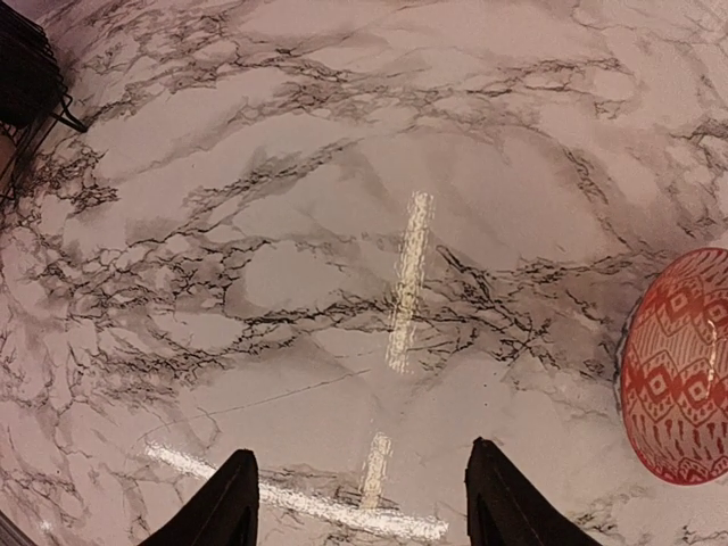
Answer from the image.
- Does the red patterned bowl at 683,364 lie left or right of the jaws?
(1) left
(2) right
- (2)
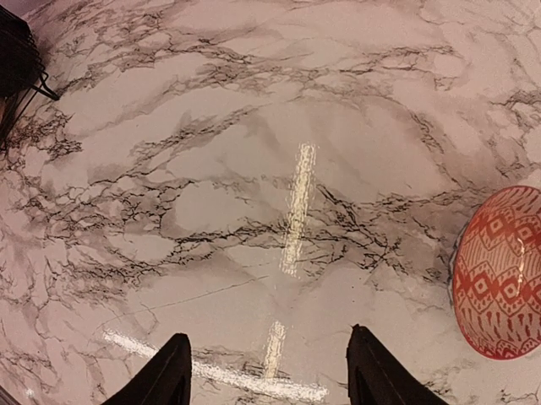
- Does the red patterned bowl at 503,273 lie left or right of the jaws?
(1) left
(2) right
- (2)
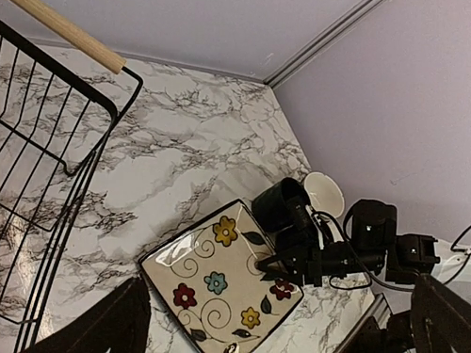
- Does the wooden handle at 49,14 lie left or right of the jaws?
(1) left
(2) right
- (1)
